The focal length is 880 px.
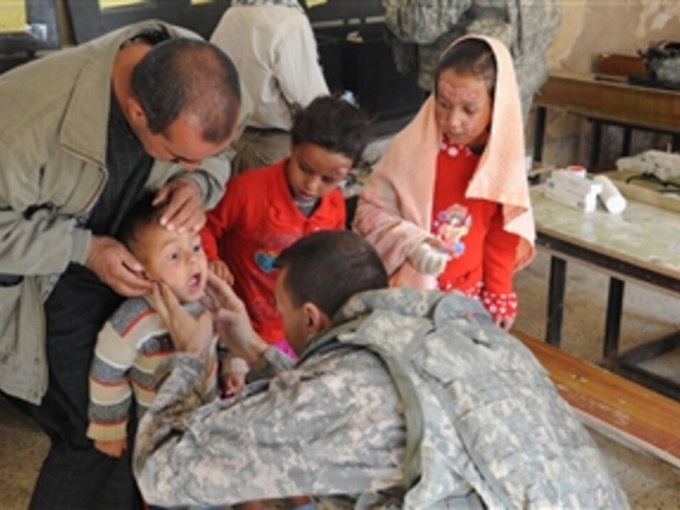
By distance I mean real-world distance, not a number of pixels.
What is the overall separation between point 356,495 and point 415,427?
0.75ft

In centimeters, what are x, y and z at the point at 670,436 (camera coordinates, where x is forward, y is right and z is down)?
(251, 94, 52)

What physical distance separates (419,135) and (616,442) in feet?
5.05

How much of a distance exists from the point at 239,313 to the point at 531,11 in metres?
2.58

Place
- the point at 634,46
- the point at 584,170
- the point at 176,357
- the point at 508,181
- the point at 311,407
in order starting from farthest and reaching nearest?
1. the point at 634,46
2. the point at 584,170
3. the point at 508,181
4. the point at 176,357
5. the point at 311,407

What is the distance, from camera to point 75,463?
6.94 feet

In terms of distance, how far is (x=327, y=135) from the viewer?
239 centimetres

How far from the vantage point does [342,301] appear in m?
1.65

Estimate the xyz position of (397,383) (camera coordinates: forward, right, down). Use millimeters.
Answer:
(1430, 94, 208)

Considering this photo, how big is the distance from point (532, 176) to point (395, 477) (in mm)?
3031

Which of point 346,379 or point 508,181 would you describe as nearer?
point 346,379

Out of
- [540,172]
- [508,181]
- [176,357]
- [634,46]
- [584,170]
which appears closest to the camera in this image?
[176,357]

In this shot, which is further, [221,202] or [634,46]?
[634,46]

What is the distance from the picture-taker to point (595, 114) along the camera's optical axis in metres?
5.81

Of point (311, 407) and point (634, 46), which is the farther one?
point (634, 46)

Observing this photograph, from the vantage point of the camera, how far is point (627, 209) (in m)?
3.34

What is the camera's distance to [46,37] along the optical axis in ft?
12.1

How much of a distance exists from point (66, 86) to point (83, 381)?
26.7 inches

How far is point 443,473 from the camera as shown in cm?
141

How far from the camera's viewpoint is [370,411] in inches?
56.4

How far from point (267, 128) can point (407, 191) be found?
46.4 inches

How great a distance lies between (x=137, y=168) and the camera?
189 centimetres

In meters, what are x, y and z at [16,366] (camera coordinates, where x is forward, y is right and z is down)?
(1.93, -0.71, 0.25)
